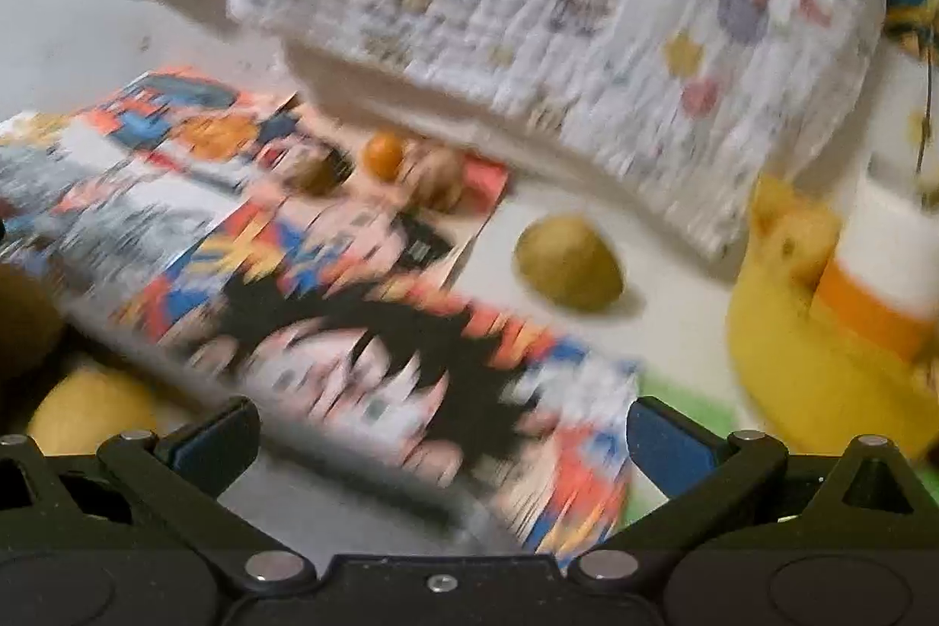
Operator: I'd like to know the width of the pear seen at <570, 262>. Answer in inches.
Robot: 2.9 in.
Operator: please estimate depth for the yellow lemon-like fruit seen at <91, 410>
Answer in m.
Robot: 0.160 m.
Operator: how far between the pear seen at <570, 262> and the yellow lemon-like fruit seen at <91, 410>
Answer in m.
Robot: 0.259 m.
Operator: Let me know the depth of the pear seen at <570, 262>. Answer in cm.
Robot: 32.6 cm.
